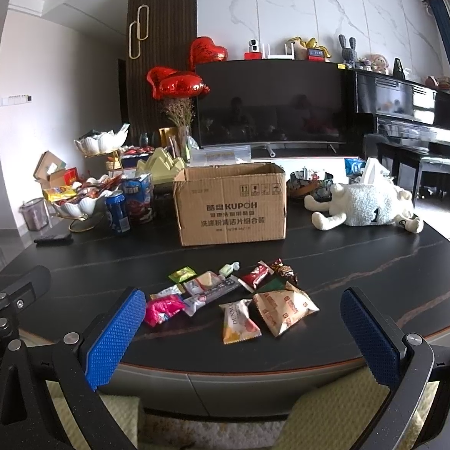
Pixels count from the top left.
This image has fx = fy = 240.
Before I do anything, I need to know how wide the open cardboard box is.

23.2 centimeters.

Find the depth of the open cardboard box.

48.3 centimeters.

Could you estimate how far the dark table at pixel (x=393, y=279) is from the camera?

36.9 centimeters.

